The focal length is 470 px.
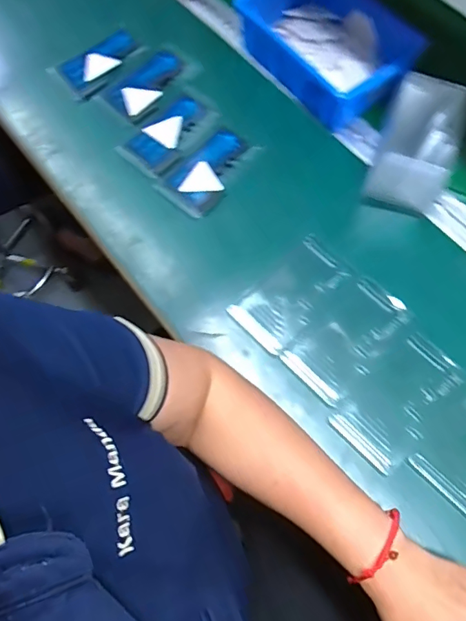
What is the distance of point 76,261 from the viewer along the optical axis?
1249 mm

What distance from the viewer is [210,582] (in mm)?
284

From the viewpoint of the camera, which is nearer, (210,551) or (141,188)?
(210,551)

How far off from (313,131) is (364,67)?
94 millimetres

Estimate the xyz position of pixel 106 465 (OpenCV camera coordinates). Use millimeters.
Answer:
(-65, 80, 239)

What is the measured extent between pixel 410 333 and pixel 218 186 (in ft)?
0.868

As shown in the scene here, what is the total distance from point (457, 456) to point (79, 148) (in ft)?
1.780

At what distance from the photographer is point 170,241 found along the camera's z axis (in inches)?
20.79

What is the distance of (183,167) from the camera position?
54.5 centimetres

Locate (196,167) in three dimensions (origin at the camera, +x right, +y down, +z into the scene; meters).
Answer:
(-0.042, -0.165, 0.539)

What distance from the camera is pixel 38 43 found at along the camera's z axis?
2.966 ft

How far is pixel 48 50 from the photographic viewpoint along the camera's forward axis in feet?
3.025

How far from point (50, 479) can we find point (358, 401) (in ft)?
1.031

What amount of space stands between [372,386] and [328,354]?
0.052m

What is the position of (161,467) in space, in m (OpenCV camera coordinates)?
(-0.045, 0.099, 0.296)

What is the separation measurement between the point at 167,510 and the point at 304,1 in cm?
59.5

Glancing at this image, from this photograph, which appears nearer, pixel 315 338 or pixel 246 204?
pixel 315 338

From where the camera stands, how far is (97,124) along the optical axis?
58.6cm

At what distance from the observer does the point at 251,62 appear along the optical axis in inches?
22.30

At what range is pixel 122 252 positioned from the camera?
0.525 m

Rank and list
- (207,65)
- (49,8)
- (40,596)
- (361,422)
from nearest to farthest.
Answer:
(40,596), (361,422), (207,65), (49,8)

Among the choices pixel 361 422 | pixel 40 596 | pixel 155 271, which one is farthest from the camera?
pixel 155 271
